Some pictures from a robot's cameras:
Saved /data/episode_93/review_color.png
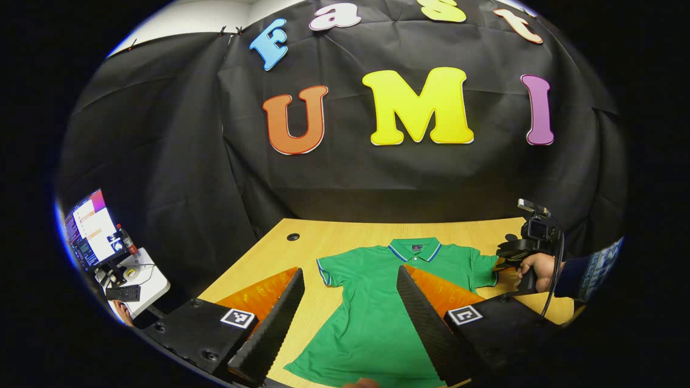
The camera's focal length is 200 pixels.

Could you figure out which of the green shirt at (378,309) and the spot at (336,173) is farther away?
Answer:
the spot at (336,173)
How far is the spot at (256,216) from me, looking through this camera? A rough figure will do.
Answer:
36 inches
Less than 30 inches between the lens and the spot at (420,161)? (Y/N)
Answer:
Y
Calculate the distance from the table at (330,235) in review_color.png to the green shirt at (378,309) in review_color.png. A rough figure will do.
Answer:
15 inches
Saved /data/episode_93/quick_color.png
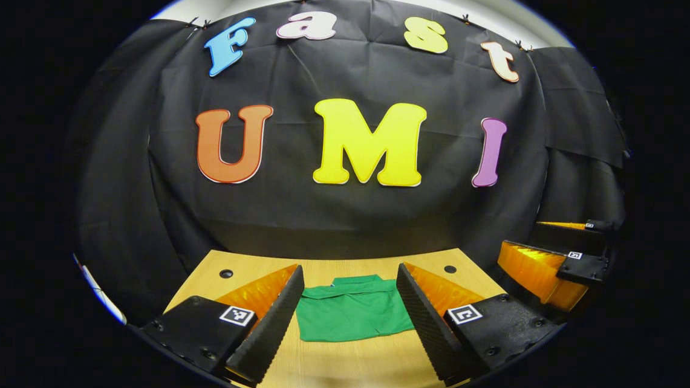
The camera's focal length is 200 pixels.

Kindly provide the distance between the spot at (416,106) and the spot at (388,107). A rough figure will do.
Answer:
4 inches
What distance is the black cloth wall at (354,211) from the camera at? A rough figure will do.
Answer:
24 inches
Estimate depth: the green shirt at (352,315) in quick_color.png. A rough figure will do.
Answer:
17 inches
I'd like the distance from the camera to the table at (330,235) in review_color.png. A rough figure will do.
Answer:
27 inches
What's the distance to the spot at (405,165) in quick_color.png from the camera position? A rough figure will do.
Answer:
23 inches
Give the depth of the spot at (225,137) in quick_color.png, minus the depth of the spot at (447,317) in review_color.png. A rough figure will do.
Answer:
18 inches
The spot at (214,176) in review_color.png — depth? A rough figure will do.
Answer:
30 inches
